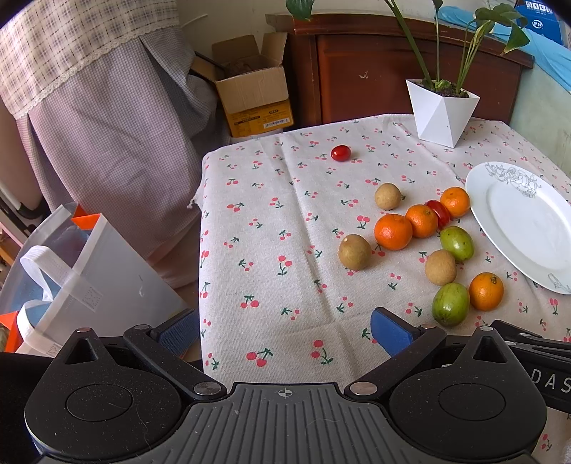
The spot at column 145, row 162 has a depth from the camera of 15 inches.
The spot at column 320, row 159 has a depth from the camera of 13 inches.
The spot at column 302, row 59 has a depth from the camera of 13 inches.
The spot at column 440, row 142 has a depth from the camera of 13 inches.
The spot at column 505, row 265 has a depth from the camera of 8 inches.
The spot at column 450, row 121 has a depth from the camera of 11 inches.
